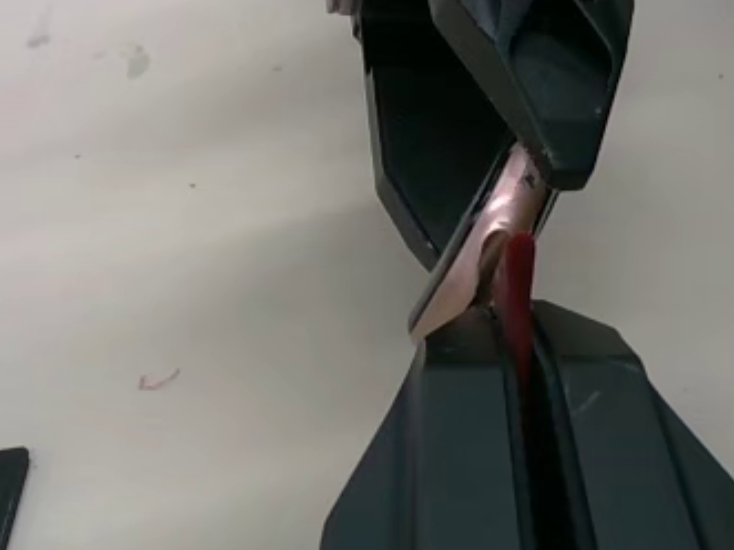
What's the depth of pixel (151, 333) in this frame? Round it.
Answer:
That's 24 cm.
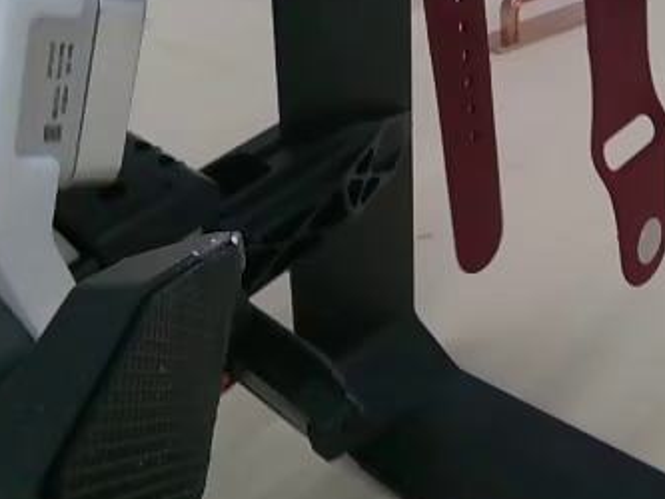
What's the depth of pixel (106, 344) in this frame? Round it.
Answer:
That's 7 cm.
